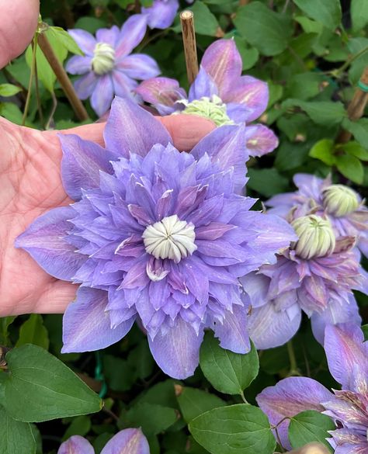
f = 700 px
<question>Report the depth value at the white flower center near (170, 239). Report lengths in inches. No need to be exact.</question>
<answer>14 inches</answer>
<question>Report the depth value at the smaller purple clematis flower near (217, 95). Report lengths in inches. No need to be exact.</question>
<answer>17 inches</answer>
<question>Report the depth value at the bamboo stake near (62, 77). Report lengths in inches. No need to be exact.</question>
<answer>18 inches</answer>
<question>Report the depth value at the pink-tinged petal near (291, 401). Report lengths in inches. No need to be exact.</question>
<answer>15 inches</answer>
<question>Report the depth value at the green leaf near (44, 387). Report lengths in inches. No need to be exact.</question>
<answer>14 inches</answer>
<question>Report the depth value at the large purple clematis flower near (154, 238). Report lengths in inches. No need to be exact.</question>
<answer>14 inches</answer>
